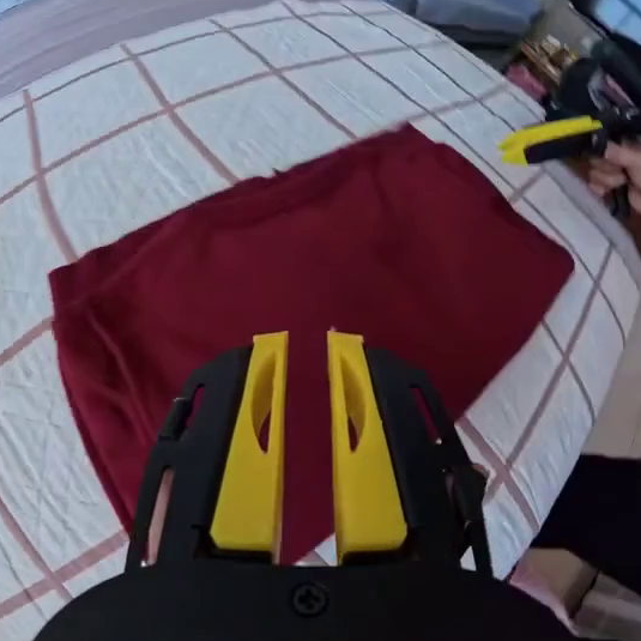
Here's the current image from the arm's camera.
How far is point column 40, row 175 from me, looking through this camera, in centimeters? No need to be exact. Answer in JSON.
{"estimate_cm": 27}
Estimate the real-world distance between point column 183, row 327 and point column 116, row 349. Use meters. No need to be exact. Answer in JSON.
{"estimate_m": 0.06}
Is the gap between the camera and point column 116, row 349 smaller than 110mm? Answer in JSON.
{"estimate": false}
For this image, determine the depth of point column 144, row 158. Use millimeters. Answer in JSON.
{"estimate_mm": 299}
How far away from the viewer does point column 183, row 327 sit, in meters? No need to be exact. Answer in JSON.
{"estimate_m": 0.24}
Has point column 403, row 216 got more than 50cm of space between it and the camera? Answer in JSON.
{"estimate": false}
